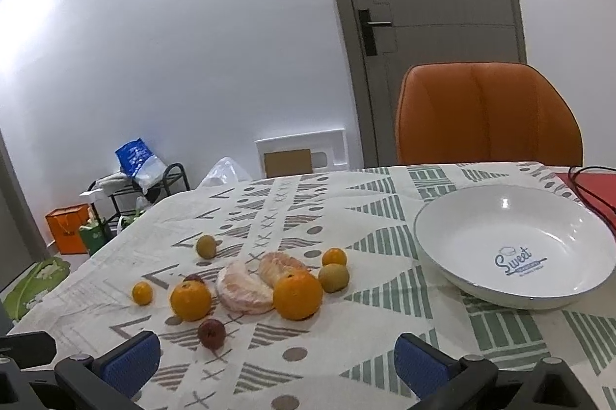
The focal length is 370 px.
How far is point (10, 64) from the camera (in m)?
1.92
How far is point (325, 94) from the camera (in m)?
1.64
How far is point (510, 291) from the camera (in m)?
0.26
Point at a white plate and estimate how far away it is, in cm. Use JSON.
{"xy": [519, 247], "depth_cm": 30.8}
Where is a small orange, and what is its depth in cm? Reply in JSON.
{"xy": [298, 294], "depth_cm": 29.5}
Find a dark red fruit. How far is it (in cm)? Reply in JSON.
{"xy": [211, 331], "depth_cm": 28.9}
